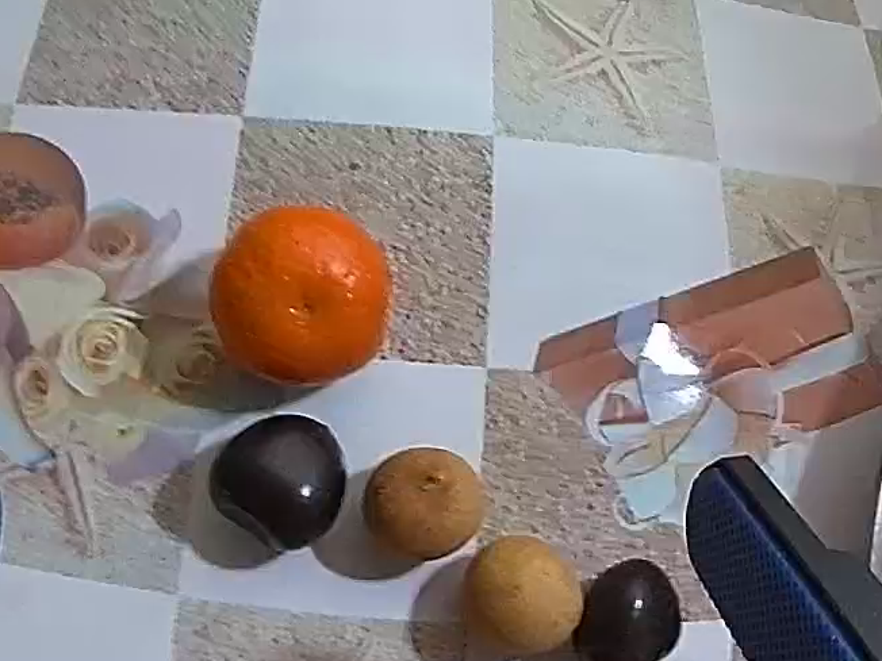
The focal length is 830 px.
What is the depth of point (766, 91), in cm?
22.9
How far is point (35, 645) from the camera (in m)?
0.167
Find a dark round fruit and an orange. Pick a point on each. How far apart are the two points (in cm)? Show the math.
Dark round fruit: at (280, 473), depth ~ 16.6 cm
Orange: at (303, 277), depth ~ 17.0 cm
Difference in the image plane ~ 4.1 cm
Depth difference = 17.0 - 16.6 = 0.4 cm
Straight-line distance = sqrt(difference in the image plane**2 + depth difference**2) = sqrt(4.1**2 + 0.4**2) = 4.1 cm
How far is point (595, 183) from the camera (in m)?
0.215
